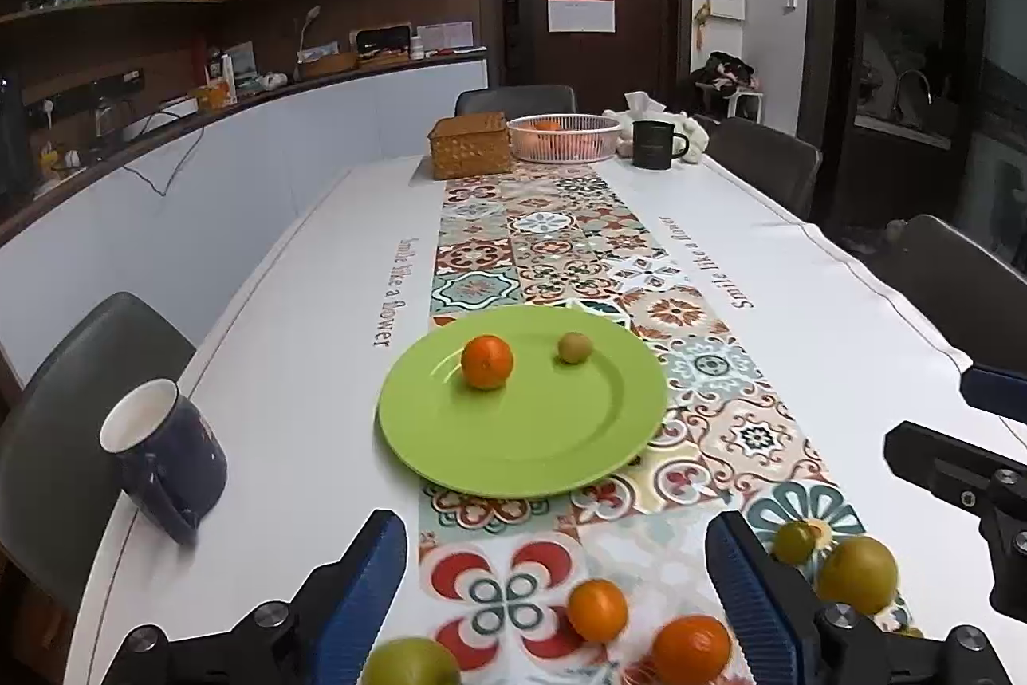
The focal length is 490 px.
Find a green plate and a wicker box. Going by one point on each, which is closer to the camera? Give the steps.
Green plate: at (522, 438), depth ~ 35.1 cm
Wicker box: at (472, 147), depth ~ 86.8 cm
Depths: 35.1 < 86.8
Closer to the camera: green plate
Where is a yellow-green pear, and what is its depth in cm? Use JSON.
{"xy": [857, 574], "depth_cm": 21.2}
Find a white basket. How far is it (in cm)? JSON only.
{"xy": [574, 135], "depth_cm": 90.7}
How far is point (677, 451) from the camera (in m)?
0.343
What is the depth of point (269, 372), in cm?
43.0
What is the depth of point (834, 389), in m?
0.391
